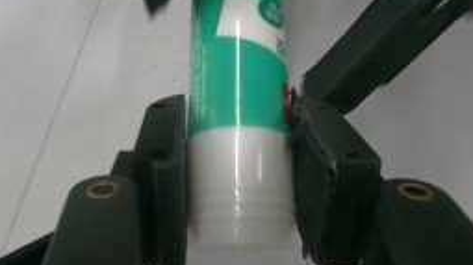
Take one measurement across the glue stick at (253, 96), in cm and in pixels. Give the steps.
Actual size ≈ 2.1 cm
Opposite edges: (190, 96), (288, 96)
Size in pixels = 288 - 190 = 98 px
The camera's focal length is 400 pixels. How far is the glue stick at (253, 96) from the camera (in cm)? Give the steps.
Depth = focal length * actual size / size in pixels = 400 * 2.1 / 98 = 8.6 cm
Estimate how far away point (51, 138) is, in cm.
14.6
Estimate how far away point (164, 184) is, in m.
0.07
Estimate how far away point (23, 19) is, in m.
0.15
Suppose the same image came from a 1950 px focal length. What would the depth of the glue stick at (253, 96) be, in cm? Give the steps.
Depth = focal length * actual size / size in pixels = 1950 * 2.1 / 98 = 41.8 cm
